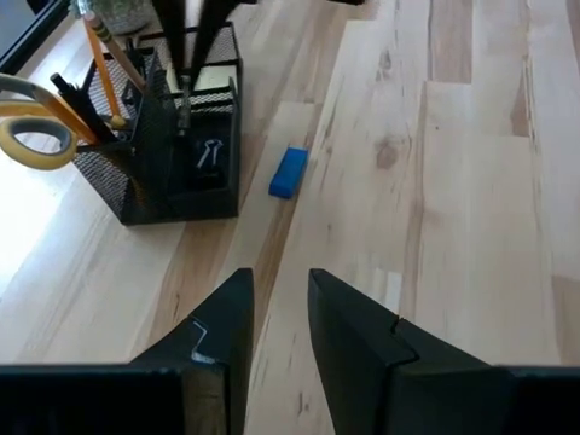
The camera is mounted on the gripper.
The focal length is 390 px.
If the yellow-handled scissors at column 13, row 111 gets towed away from the middle of the image, which side goes first, right or left?

left

If a lamp at the camera lit two equally pale objects, which would get less light, the yellow-handled scissors at column 13, row 111 or the tiny blue block at column 285, row 172?

the tiny blue block

If a detector's box slid from the tiny blue block at column 285, row 172 onto the yellow-handled scissors at column 13, row 111 by mistake, did it slide left or right?

left

If an editor dragged the two together until they overlapped, respecting occlusion by depth, which of the tiny blue block at column 285, row 172 or the yellow-handled scissors at column 13, row 111 would get covered?

the tiny blue block

